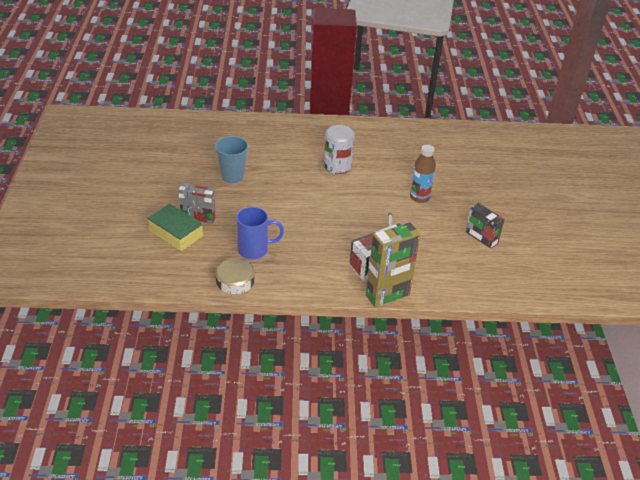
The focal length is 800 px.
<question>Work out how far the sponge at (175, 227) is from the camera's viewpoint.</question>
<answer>184 centimeters.</answer>
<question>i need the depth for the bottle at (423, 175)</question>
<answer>195 centimeters.</answer>
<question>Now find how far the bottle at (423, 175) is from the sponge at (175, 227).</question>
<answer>61 centimeters.</answer>
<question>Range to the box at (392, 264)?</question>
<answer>166 centimeters.</answer>
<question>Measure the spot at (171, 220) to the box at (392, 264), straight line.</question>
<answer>54 centimeters.</answer>
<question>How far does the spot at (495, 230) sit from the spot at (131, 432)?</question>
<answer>122 centimeters.</answer>
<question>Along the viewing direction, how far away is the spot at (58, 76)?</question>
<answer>375 centimeters.</answer>
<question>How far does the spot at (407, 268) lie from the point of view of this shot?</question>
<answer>170 centimeters.</answer>
